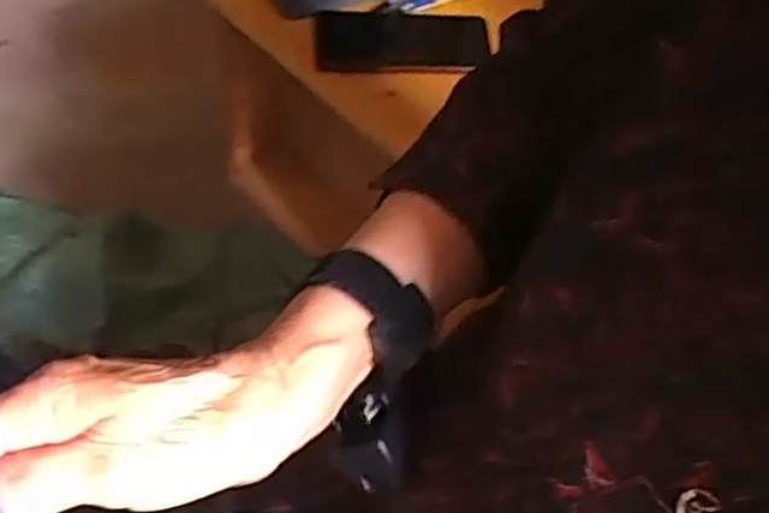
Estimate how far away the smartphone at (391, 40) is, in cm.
71.2
